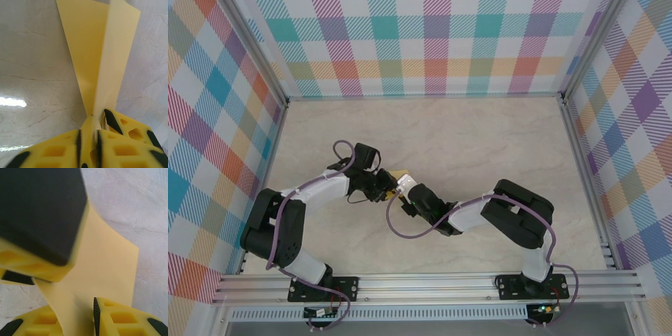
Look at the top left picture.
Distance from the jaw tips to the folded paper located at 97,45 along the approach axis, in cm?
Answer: 5.1 cm.
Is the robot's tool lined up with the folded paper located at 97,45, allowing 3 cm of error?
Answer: No.
